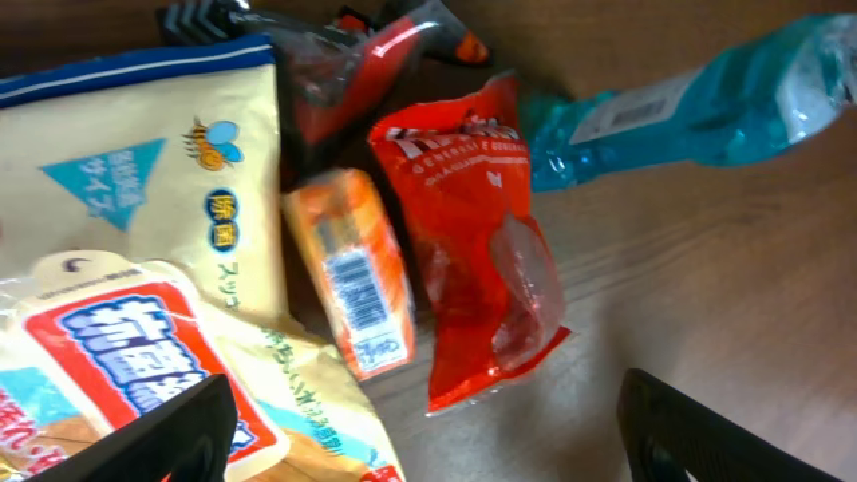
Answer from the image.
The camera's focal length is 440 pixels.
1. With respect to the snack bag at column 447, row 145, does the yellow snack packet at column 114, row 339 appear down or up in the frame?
down
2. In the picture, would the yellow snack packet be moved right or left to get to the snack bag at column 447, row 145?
right
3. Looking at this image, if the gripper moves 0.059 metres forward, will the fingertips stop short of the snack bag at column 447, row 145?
yep
